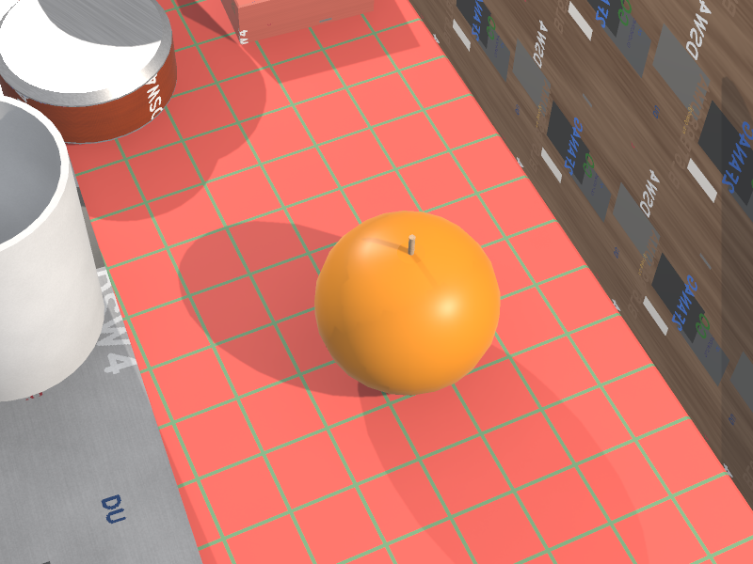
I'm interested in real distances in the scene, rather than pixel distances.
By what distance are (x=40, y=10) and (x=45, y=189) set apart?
124 mm

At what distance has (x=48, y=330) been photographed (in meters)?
0.556

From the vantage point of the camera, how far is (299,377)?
1.951ft

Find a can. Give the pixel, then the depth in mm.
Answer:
[89,64], 645 mm

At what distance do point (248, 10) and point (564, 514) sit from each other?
11.74 inches

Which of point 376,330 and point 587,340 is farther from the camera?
point 587,340

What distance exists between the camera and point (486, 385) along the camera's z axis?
59.5cm

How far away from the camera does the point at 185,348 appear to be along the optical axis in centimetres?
60.2

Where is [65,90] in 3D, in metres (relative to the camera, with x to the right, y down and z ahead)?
(-0.143, -0.088, 0.636)

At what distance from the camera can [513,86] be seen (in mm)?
1157

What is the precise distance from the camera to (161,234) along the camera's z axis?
637mm

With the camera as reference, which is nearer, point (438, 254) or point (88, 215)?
point (438, 254)

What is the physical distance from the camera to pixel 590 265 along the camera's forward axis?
3.727ft

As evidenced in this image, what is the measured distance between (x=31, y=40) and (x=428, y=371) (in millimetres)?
259

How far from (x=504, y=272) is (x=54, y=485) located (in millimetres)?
219

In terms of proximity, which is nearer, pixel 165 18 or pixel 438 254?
pixel 438 254

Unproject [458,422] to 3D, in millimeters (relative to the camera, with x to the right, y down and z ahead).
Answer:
(35, 59, 584)

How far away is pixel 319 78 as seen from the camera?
2.281 feet
